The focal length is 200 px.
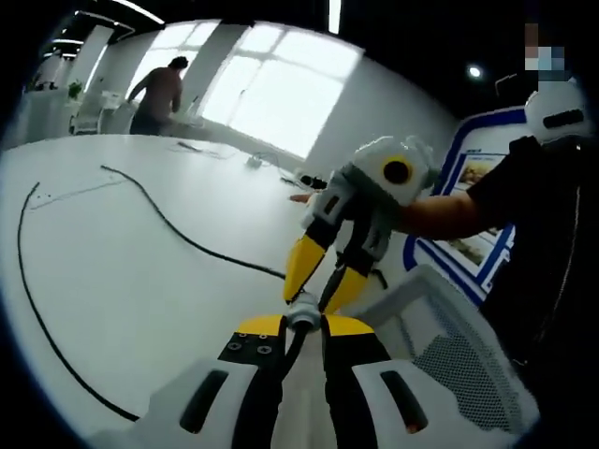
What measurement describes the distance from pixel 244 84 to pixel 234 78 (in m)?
0.223

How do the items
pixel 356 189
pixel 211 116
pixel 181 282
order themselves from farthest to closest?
pixel 211 116
pixel 181 282
pixel 356 189

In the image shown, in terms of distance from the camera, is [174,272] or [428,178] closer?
[428,178]

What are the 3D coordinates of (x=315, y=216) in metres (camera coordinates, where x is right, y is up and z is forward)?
(0.011, 0.008, 0.167)

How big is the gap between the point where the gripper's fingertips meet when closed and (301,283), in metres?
0.028

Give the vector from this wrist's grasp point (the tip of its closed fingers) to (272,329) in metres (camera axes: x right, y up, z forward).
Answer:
(-0.019, 0.006, -0.025)

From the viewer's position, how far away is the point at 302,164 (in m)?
2.296

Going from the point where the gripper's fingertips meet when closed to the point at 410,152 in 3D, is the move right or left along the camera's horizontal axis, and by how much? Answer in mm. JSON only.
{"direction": "right", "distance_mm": 92}

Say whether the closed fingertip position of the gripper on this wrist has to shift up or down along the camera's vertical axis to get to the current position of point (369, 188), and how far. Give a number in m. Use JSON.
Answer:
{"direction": "up", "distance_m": 0.097}

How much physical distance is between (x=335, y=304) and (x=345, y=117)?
2.405m

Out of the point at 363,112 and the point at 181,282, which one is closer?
the point at 181,282

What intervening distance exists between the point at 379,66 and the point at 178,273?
2.866 m

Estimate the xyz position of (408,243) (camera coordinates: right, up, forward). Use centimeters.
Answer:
(126.8, -20.5, 213.6)

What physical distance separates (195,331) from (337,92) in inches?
101.33

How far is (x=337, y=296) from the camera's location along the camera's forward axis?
0.140 meters

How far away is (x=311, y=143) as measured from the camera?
2.220 m

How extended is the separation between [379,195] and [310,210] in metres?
0.076

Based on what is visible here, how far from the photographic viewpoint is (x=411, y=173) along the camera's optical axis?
0.155m

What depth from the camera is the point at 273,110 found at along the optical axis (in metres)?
2.147

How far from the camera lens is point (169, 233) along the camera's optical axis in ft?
0.963

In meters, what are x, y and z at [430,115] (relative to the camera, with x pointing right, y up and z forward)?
(1.640, 1.423, 1.848)

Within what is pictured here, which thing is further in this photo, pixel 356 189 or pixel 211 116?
pixel 211 116

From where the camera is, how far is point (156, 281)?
0.651 feet

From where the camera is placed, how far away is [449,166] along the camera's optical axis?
178.8cm

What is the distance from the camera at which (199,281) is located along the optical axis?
0.796 ft

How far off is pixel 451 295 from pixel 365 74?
2.659 meters

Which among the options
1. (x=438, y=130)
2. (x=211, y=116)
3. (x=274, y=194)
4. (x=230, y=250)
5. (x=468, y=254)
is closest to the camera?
(x=230, y=250)
